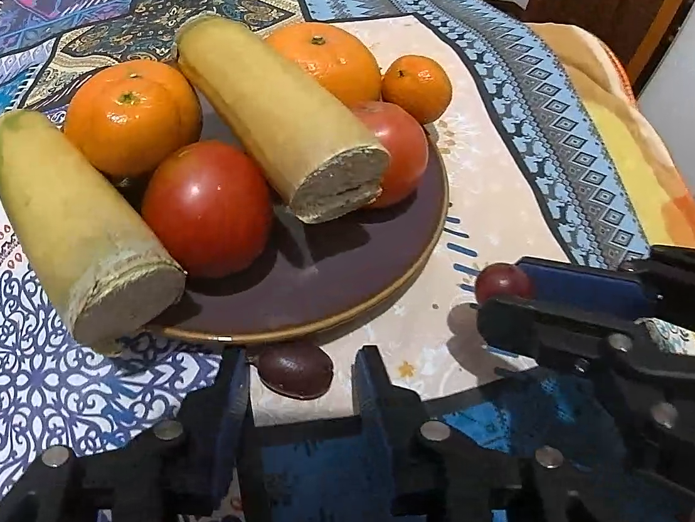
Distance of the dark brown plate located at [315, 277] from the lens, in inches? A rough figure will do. 6in
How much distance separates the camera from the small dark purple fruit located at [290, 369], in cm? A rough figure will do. 12cm
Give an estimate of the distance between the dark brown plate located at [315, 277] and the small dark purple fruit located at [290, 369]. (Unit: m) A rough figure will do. 0.04m
